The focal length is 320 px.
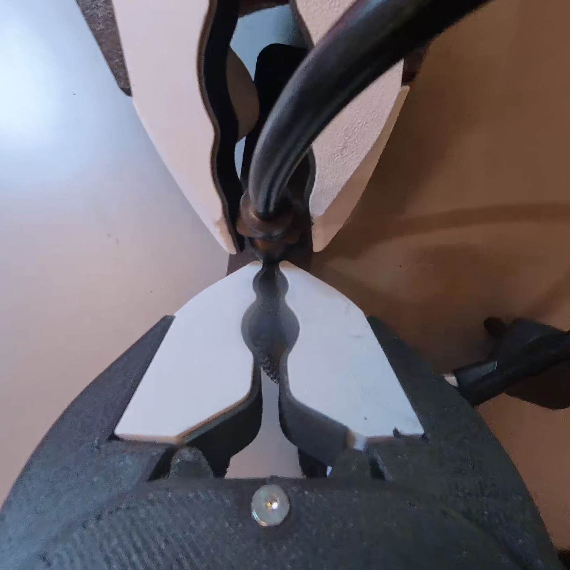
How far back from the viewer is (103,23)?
7.8cm

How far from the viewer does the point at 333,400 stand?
71 millimetres

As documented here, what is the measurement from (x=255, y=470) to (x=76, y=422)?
0.450 ft

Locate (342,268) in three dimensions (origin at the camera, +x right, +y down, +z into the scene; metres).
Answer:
(0.031, -0.008, 0.174)

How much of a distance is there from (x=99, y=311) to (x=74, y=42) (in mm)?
139

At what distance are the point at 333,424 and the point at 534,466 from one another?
192 millimetres

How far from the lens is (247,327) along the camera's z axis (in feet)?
0.306

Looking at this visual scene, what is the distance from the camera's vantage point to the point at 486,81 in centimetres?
17.5

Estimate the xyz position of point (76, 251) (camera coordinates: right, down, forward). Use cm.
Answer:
(-11.1, -1.7, 16.4)

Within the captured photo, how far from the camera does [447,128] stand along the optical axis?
17.4 centimetres

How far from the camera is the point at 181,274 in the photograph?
16.9 cm

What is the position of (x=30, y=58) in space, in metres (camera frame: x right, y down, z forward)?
(-0.130, -0.115, 0.159)

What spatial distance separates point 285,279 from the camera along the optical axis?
4.50 inches

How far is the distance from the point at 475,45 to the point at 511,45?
0.019 m

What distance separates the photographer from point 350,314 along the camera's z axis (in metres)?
0.098

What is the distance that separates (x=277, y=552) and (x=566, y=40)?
0.853 ft

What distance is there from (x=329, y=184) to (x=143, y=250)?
0.373ft

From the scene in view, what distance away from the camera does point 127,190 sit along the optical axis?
165 millimetres
